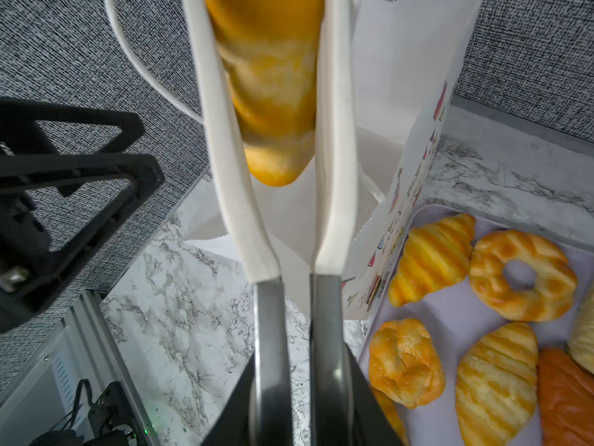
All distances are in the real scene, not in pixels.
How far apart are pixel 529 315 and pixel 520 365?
0.178 ft

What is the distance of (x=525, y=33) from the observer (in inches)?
11.99

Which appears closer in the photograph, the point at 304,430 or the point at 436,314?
the point at 436,314

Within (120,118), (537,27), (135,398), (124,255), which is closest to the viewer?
(120,118)

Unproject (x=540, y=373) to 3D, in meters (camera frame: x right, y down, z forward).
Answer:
(0.260, 0.149, 0.262)

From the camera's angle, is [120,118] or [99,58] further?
[99,58]

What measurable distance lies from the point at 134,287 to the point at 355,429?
23.19 inches

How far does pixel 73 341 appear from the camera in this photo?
545 mm

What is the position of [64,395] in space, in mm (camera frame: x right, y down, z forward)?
(-451, 314, 511)

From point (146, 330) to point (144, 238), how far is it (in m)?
0.219

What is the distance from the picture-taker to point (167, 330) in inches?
18.62

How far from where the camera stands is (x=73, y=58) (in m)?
0.379

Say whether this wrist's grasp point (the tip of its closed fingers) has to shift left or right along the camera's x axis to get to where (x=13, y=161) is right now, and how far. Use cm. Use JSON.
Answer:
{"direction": "left", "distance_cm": 11.1}

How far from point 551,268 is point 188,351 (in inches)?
20.95

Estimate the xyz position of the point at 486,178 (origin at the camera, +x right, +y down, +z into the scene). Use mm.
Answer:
(280, -62, 356)

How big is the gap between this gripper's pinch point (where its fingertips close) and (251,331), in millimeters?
348

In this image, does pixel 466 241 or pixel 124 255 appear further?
pixel 124 255

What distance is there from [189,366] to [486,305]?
0.458m

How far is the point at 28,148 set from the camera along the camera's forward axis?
169 millimetres

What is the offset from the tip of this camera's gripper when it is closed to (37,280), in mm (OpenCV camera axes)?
(-112, -25, 14)

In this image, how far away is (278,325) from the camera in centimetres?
6.1

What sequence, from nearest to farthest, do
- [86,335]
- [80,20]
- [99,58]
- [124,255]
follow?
[80,20] < [99,58] < [86,335] < [124,255]

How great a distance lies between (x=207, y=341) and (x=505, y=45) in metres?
0.619

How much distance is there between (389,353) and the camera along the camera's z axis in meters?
0.292

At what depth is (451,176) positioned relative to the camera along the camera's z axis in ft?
1.227

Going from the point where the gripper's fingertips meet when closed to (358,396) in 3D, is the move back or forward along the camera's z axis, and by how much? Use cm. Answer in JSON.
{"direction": "back", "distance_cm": 2.6}

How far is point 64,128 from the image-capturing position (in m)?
0.415
